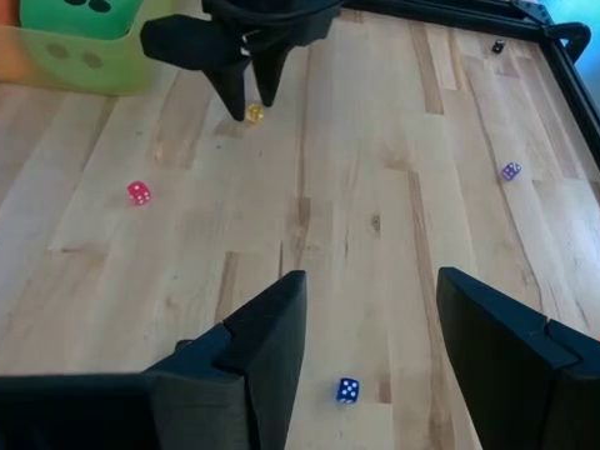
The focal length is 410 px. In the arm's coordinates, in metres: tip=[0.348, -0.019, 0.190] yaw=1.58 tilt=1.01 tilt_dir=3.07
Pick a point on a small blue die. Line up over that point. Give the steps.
Small blue die: at (348, 394)
Going straight down, the gripper lands at: (315, 429)
Gap right in the image: about 0.019 m
Gap up in the image: about 0.021 m
Image right, in the arm's axes = (cos(yaw), sin(yaw)) = (cos(1.58), sin(1.58)) = (-0.009, 1.000)
Image up, in the arm's axes = (-sin(yaw), cos(yaw)) = (-1.000, -0.009)
Move = gap right * image right + gap up * image up = 0.019 * (-0.009, 1.000) + 0.021 * (-1.000, -0.009) = (-0.021, 0.019) m
Target = tip + move = (0.348, -0.019) + (-0.021, 0.019) = (0.327, 0.000) m
Distance to move = sqrt((-0.021)^2 + 0.019^2) = 0.028 m
Lined up before moving (within 0.02 m)? 0.028 >= 0.02, so no
